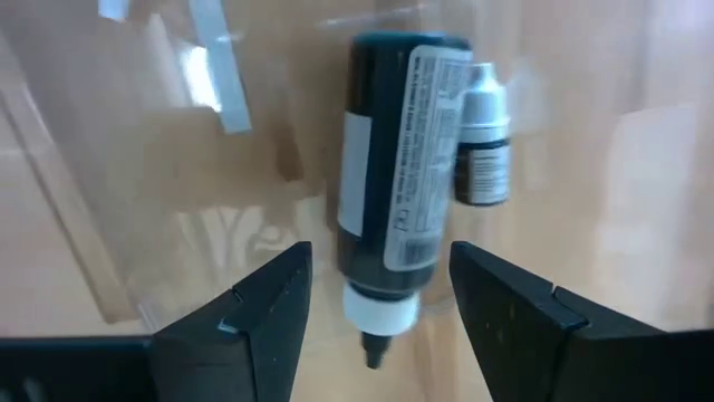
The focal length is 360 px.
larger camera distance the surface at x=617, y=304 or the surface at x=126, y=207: the surface at x=617, y=304
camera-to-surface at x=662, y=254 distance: 0.183m
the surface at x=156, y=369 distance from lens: 0.036m
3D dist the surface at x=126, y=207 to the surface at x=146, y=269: 0.026m
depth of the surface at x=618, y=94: 0.148m
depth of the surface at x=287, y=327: 0.079m
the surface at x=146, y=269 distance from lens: 0.137m
